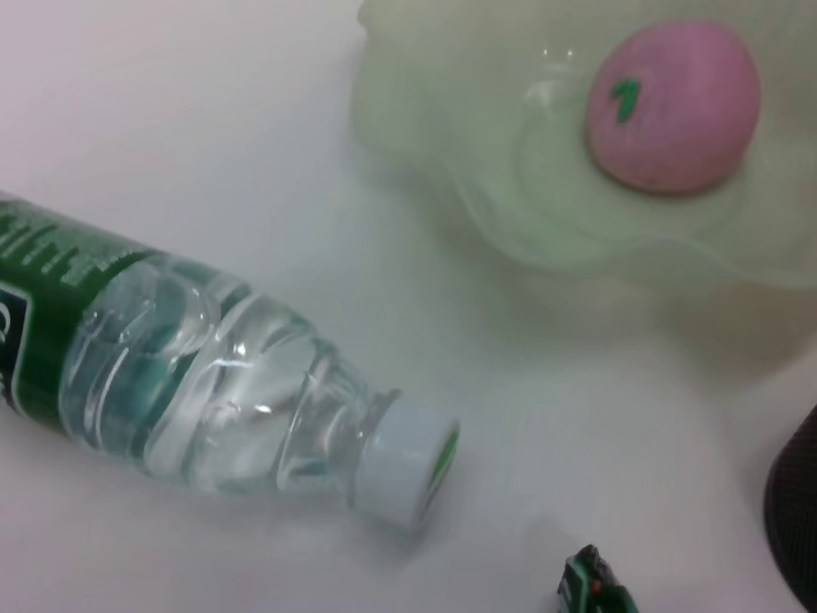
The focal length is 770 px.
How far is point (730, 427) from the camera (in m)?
0.243
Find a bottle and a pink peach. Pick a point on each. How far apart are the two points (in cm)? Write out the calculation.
Bottle: at (193, 370), depth ≈ 19.6 cm
Pink peach: at (673, 105), depth ≈ 27.7 cm
Difference in the image plane ≈ 17.2 cm
Depth difference = 27.7 - 19.6 = 8.1 cm
Total distance = √(difference in the image plane² + depth difference²) = √(17.2² + 8.1²) = 19.0 cm
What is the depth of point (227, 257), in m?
0.289
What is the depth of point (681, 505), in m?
0.228
